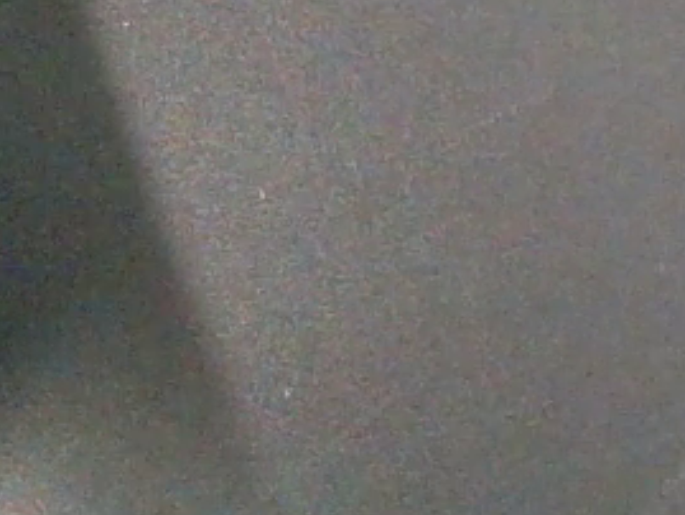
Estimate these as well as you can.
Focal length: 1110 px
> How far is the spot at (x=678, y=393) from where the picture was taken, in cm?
17 cm
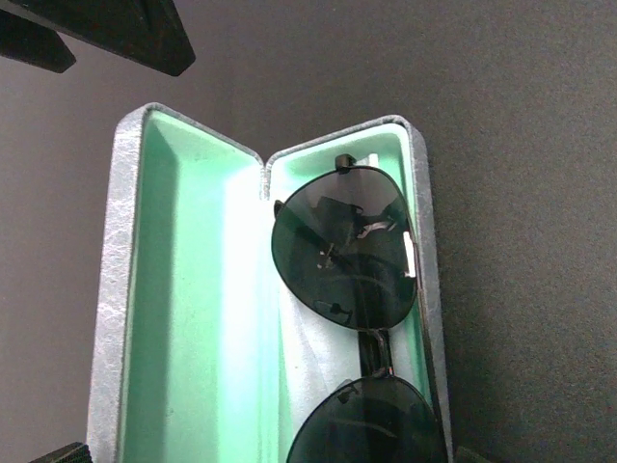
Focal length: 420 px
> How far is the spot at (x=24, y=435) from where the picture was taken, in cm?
31 cm
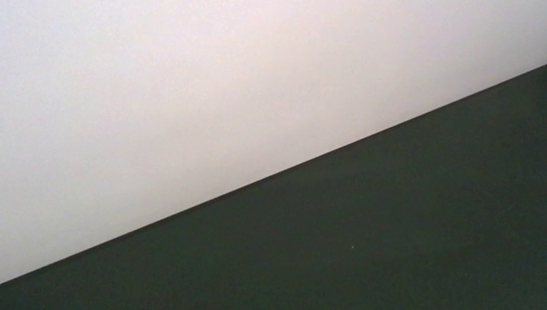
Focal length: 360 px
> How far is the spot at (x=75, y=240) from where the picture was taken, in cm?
50 cm
